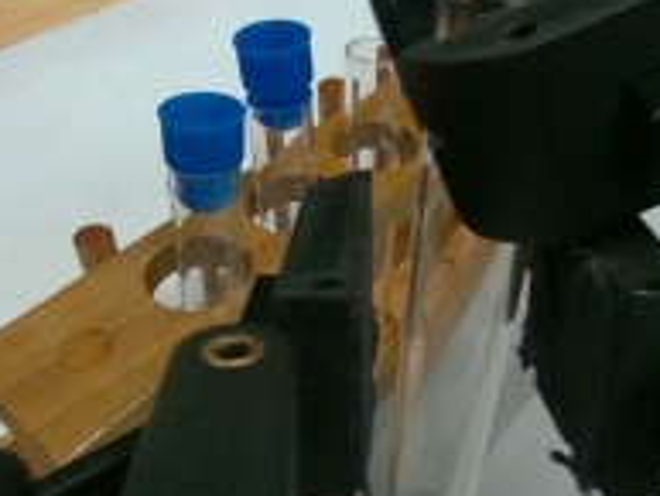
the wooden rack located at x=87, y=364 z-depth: 6 inches.
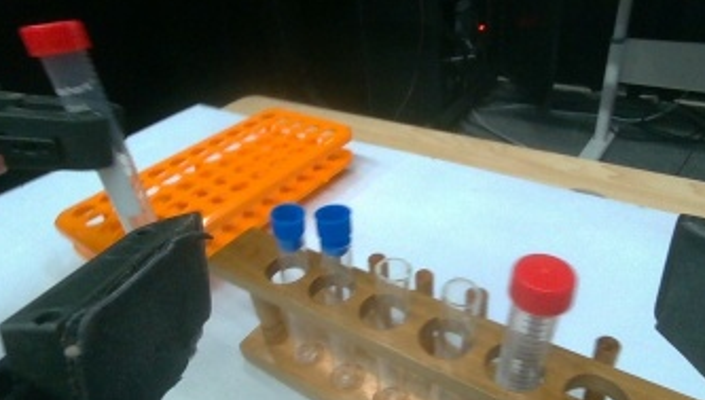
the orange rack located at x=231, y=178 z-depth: 16 inches.
